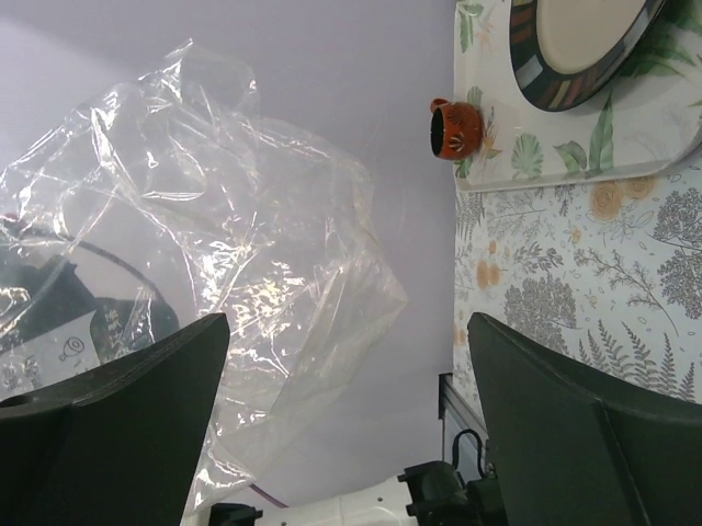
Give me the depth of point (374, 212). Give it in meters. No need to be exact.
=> 0.78 meters
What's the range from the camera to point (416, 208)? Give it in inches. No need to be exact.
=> 31 inches
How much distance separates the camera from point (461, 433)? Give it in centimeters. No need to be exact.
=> 75 centimeters
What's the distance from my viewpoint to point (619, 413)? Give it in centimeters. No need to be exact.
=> 7 centimeters
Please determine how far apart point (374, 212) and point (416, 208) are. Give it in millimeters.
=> 77 millimeters
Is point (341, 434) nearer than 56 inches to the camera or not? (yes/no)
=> yes
